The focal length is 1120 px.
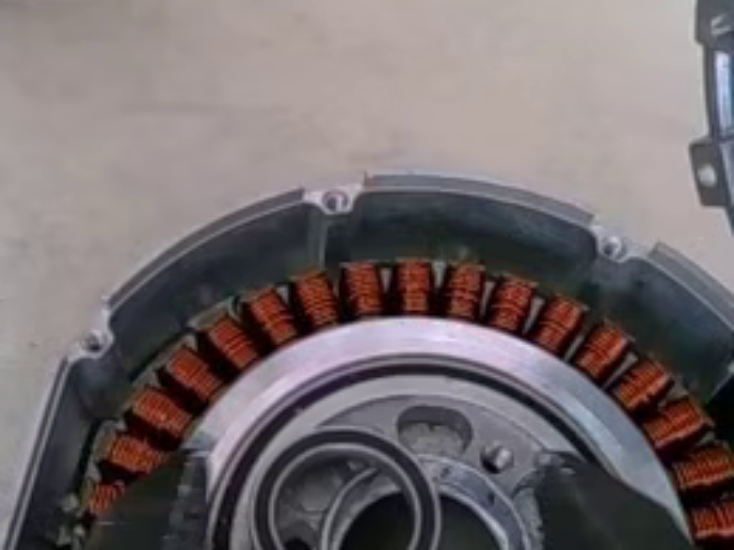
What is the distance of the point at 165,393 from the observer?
0.382 ft

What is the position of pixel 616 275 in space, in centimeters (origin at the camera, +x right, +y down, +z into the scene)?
(2.7, 0.0, 12.5)

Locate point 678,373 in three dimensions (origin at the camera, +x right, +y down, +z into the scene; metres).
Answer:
(0.033, 0.011, 0.124)

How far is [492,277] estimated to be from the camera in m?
0.128

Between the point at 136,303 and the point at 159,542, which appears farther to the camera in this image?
the point at 136,303

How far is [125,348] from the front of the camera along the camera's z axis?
0.383 feet

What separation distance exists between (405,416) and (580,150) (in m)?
0.054

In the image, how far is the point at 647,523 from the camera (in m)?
0.083

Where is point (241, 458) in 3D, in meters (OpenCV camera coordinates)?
(-0.013, 0.019, 0.113)

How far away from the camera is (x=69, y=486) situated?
112 millimetres

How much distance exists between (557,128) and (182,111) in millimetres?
51

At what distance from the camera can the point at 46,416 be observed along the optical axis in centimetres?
10.8

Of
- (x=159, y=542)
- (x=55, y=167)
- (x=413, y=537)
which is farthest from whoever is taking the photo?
(x=55, y=167)

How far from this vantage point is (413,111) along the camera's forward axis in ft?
0.518

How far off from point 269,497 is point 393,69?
2.87 inches

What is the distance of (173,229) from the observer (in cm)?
14.5

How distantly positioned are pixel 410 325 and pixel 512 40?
0.061m

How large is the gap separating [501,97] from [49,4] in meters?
0.067

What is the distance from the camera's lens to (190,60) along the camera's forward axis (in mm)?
159

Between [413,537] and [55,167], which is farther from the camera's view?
[55,167]

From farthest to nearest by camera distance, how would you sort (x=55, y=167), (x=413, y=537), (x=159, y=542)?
1. (x=55, y=167)
2. (x=413, y=537)
3. (x=159, y=542)

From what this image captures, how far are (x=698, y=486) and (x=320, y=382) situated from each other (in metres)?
0.040

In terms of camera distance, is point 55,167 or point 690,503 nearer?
point 690,503
